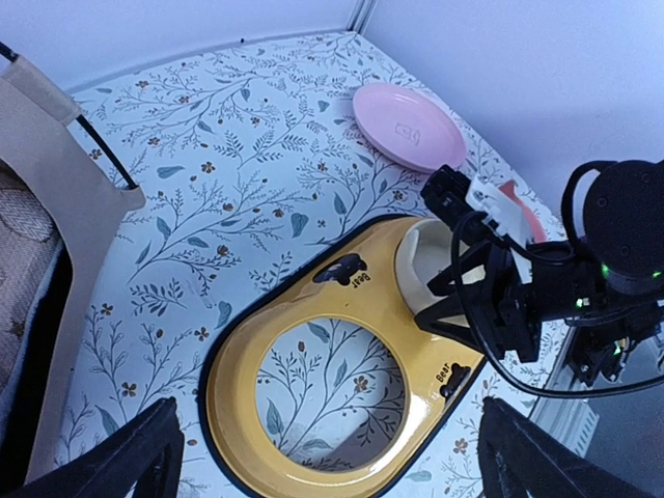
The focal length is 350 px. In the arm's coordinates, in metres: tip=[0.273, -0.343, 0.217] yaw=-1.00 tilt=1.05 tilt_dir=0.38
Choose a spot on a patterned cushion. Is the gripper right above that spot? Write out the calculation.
Patterned cushion: at (21, 249)
Going straight down, the gripper lands at: (255, 434)
Error right in the picture: about -0.201 m
Error up in the picture: about 0.096 m
Picture right, in the arm's axes = (cos(yaw), sin(yaw)) = (cos(-1.00), sin(-1.00)) = (0.540, -0.841)
Picture up, in the arm's axes = (-sin(yaw), cos(yaw)) = (0.841, 0.540)
Move = error right * picture right + error up * picture up = -0.201 * (0.540, -0.841) + 0.096 * (0.841, 0.540) = (-0.028, 0.221) m
Goal = tip + move = (0.273, -0.343) + (-0.028, 0.221) = (0.245, -0.122) m
Length of the move = sqrt((-0.028)^2 + 0.221^2) = 0.223 m
Lined up (within 0.02 m)? 0.223 >= 0.02, so no
